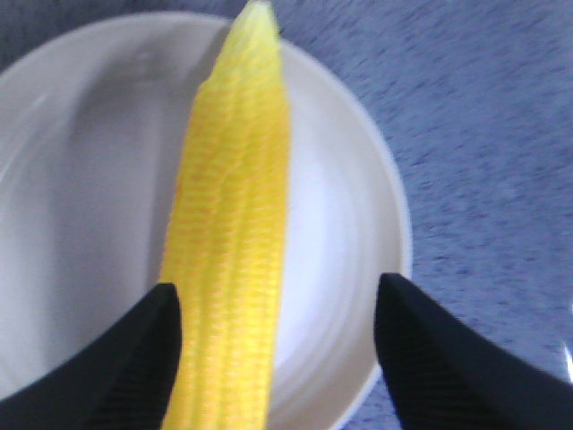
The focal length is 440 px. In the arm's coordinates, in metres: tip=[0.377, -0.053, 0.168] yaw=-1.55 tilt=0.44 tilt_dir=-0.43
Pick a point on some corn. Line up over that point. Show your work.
Corn: at (226, 233)
Spot straight below the gripper: (252, 279)
Gap right in the image ≈ -0.010 m
Gap up in the image ≈ 0.017 m
Image right, in the arm's axes = (cos(yaw), sin(yaw)) = (cos(-1.55), sin(-1.55)) = (0.021, -1.000)
Image up, in the arm's axes = (-sin(yaw), cos(yaw)) = (1.000, 0.021)
Move = gap right * image right + gap up * image up = -0.010 * (0.021, -1.000) + 0.017 * (1.000, 0.021) = (0.017, 0.010) m
New position = tip + move = (0.377, -0.053) + (0.017, 0.010) = (0.394, -0.043) m
Distance to move = sqrt(0.017^2 + 0.010^2) = 0.01972 m
Lined up to begin with (within 0.02 m)? 0.01972 < 0.02, so yes
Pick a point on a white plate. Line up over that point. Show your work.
White plate: at (94, 105)
Spot straight below the gripper: (252, 279)
Gap right in the image ≈ -0.062 m
Gap up in the image ≈ 0.069 m
Image right, in the arm's axes = (cos(yaw), sin(yaw)) = (cos(-1.55), sin(-1.55)) = (0.021, -1.000)
Image up, in the arm's axes = (-sin(yaw), cos(yaw)) = (1.000, 0.021)
Move = gap right * image right + gap up * image up = -0.062 * (0.021, -1.000) + 0.069 * (1.000, 0.021) = (0.068, 0.063) m
New position = tip + move = (0.377, -0.053) + (0.068, 0.063) = (0.445, 0.010) m
Distance to move = sqrt(0.068^2 + 0.063^2) = 0.093 m
Lined up to begin with (within 0.02 m)? 0.093 >= 0.02, so no
